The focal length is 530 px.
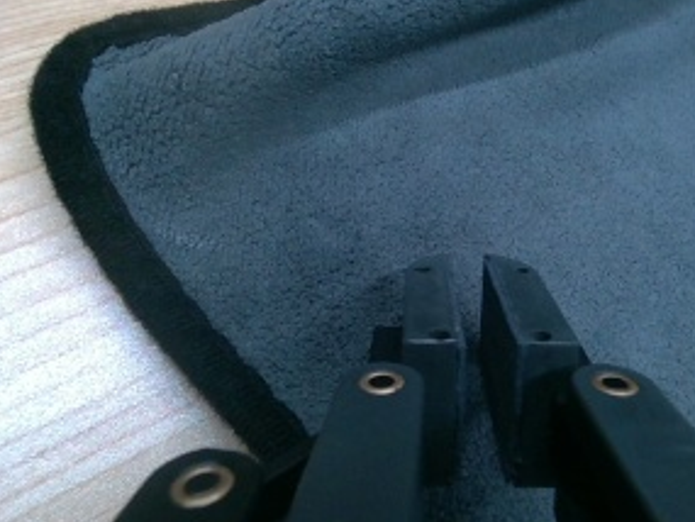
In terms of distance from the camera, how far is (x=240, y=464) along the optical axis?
0.062 metres

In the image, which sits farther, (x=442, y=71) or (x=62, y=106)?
(x=442, y=71)

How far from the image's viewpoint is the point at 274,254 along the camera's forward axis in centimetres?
9.8

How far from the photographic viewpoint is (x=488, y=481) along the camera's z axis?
0.084 m

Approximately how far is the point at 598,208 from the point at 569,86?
1.80 inches

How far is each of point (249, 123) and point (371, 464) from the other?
0.250 feet

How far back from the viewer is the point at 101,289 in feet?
0.345

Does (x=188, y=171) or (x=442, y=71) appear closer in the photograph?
(x=188, y=171)

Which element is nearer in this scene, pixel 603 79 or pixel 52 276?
pixel 52 276

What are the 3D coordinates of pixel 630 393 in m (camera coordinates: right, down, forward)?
(0.036, 0.017, 0.063)

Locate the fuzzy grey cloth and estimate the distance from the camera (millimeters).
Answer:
[627,162], 134 millimeters

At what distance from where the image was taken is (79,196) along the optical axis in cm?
10.0

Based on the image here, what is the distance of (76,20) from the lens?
0.471 ft

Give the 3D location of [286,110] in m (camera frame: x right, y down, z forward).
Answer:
(-0.012, -0.032, 0.115)

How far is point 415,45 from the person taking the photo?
133 millimetres

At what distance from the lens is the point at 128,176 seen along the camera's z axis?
4.02 inches

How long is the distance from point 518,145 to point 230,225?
72 millimetres

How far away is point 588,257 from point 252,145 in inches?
2.97
